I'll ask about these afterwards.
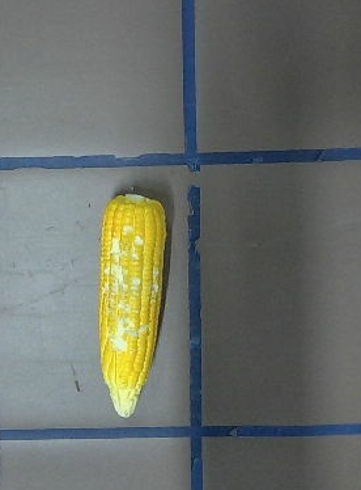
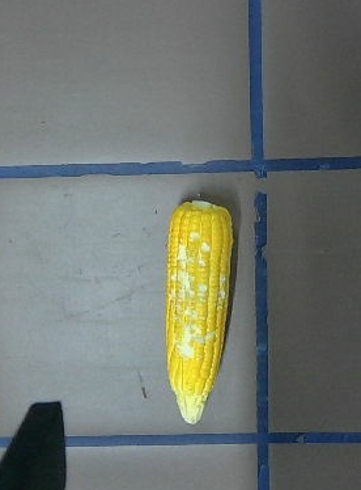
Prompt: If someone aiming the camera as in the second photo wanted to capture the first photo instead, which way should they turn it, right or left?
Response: Right

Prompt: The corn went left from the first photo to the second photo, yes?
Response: No

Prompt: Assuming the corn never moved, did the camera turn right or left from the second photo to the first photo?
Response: Right

